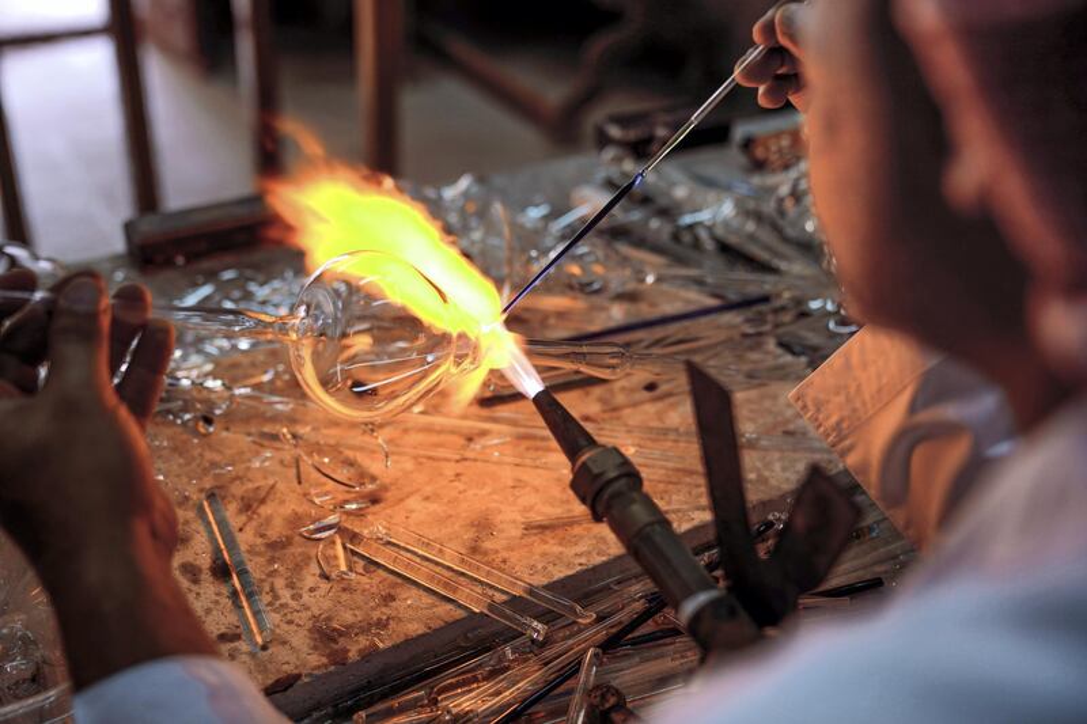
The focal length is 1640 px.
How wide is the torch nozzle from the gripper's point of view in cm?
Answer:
1.5 centimeters wide.
